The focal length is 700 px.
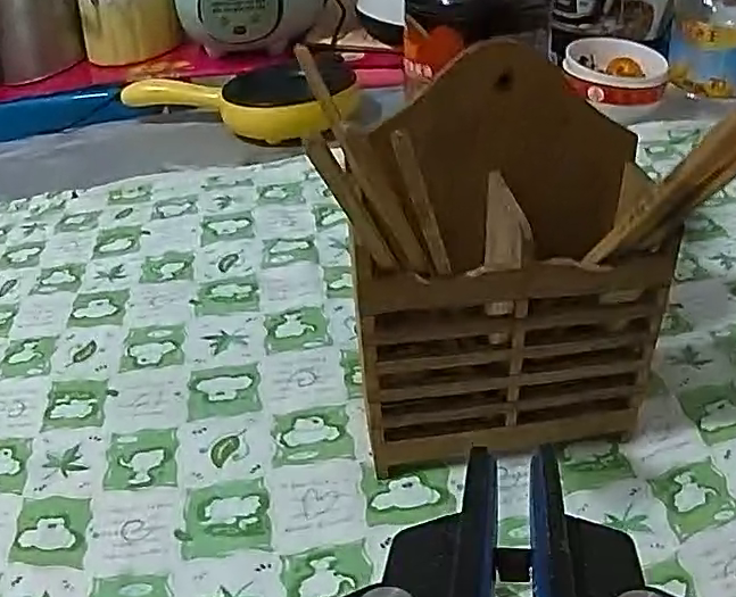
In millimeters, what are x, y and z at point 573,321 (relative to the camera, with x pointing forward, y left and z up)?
(304, -92, -10)

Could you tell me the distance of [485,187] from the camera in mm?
328

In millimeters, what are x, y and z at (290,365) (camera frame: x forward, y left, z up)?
(419, 47, -40)

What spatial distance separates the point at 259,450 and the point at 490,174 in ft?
0.607

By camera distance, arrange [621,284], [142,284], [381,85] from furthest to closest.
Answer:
[381,85], [142,284], [621,284]

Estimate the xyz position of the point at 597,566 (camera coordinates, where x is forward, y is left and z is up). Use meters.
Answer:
(0.086, -0.030, -0.037)

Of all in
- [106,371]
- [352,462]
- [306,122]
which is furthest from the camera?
[306,122]

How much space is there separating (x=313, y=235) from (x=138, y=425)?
0.717 ft

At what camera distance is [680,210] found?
0.872 ft

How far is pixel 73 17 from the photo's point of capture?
3.015 feet

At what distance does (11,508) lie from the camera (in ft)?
1.080

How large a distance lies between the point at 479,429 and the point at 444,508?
4.3 cm

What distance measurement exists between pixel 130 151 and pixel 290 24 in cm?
32.8

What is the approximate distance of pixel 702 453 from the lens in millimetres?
337

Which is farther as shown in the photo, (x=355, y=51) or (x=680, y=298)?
(x=355, y=51)

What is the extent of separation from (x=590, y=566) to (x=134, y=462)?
0.319 m

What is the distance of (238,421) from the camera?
381 mm

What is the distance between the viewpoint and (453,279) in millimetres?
288

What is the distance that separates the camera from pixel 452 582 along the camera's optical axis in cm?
8.4

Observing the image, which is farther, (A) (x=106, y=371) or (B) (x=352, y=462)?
(A) (x=106, y=371)

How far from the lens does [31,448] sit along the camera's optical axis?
0.366 metres

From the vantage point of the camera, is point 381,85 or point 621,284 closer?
point 621,284

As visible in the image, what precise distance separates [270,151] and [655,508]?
0.519 meters
